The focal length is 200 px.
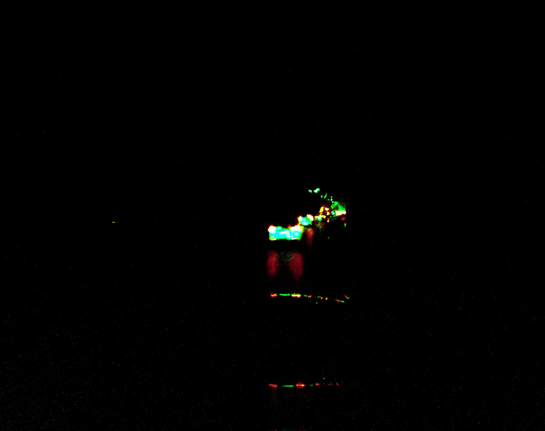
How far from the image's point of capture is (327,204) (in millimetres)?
59537

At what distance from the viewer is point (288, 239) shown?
9.75m

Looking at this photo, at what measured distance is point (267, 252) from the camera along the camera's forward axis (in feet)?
27.5

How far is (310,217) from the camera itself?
25.2m

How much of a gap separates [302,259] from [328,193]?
179 feet

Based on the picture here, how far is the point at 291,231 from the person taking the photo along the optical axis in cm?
984

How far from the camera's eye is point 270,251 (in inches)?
372

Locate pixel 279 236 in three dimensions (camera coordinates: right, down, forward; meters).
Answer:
(0.13, 1.04, 9.88)

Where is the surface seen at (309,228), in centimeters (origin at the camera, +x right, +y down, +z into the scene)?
(406, 167, 2485)

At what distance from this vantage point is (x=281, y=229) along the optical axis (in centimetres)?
986

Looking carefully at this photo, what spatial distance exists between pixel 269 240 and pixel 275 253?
176cm

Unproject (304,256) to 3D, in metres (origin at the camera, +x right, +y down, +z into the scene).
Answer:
(1.04, 1.56, 7.66)

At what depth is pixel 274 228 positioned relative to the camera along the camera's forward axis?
32.5 ft

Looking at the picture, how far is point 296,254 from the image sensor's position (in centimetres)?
805
